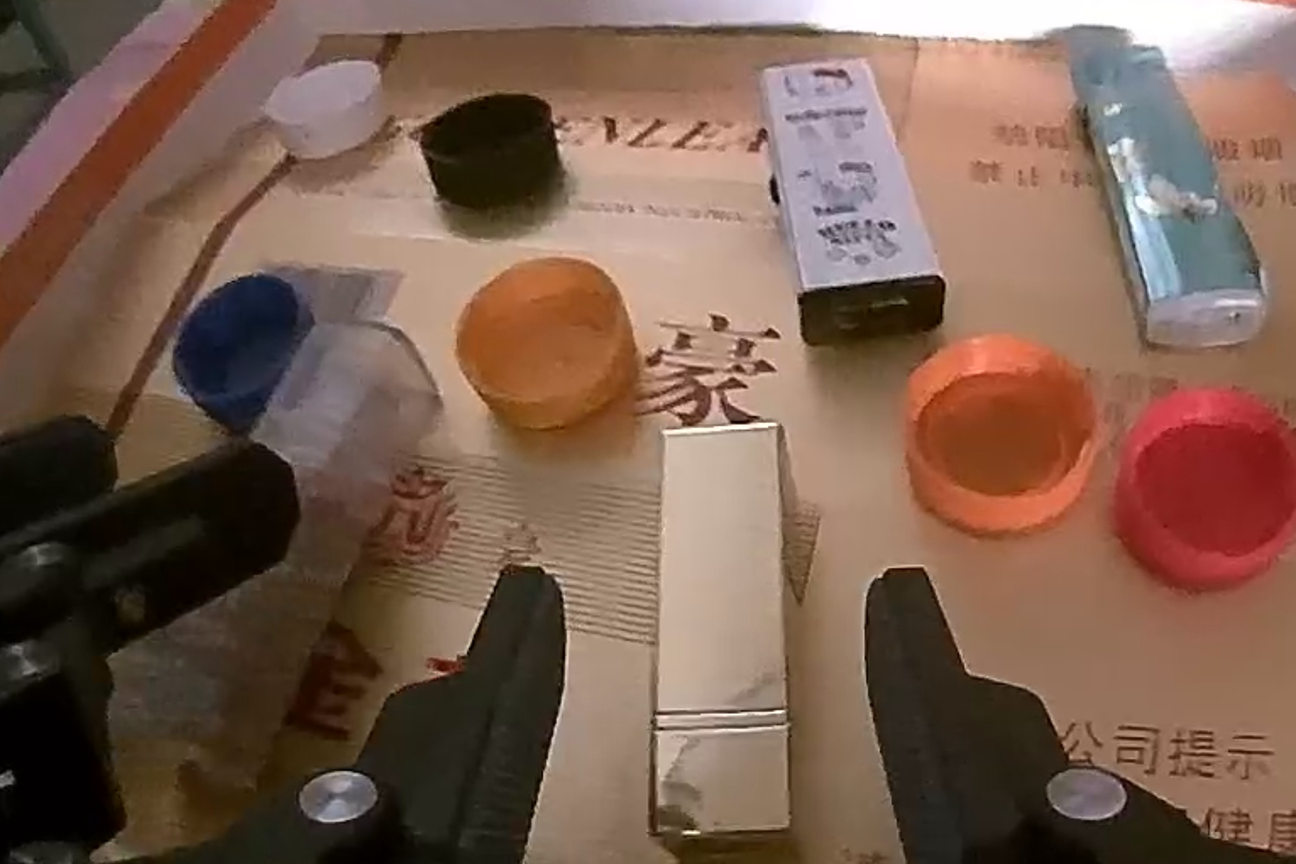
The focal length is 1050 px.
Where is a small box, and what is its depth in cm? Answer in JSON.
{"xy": [718, 766], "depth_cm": 12.1}
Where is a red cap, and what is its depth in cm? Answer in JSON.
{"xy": [1215, 477], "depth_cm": 14.3}
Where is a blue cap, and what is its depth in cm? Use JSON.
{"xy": [237, 339], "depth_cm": 18.4}
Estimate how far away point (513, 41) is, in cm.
26.8
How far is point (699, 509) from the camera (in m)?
0.14
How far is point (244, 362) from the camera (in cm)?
18.2
